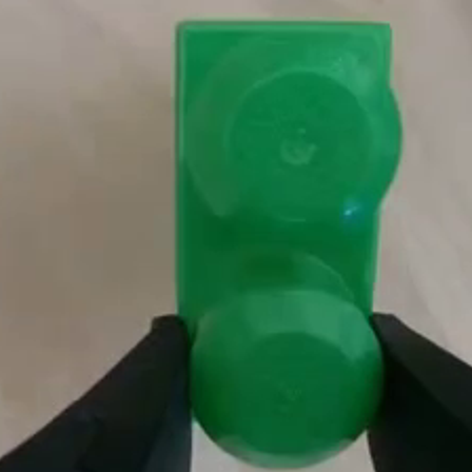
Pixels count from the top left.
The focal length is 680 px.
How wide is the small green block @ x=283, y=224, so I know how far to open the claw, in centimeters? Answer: 3.0 cm
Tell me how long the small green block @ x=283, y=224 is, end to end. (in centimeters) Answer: 6.0 cm
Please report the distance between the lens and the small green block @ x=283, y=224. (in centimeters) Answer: 9.7 cm
